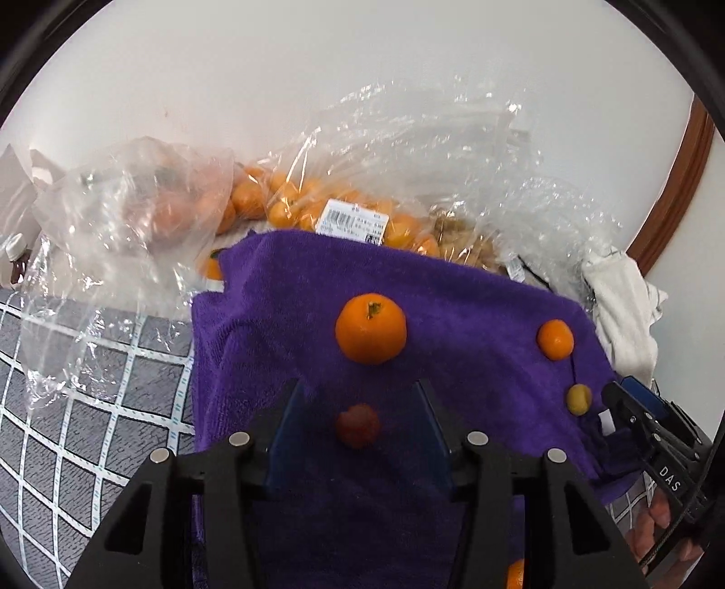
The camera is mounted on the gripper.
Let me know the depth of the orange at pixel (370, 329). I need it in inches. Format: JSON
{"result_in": 5.9}
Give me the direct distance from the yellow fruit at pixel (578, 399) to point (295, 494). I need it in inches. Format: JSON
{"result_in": 9.0}
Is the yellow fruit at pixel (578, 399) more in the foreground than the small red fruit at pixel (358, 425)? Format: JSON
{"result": false}
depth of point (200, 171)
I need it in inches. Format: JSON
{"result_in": 7.6}
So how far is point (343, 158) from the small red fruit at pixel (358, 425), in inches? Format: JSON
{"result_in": 9.1}
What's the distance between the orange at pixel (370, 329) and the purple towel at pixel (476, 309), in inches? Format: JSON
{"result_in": 4.8}
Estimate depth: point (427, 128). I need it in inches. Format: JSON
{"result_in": 9.4}
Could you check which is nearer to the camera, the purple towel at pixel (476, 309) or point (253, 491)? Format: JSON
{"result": "point (253, 491)"}
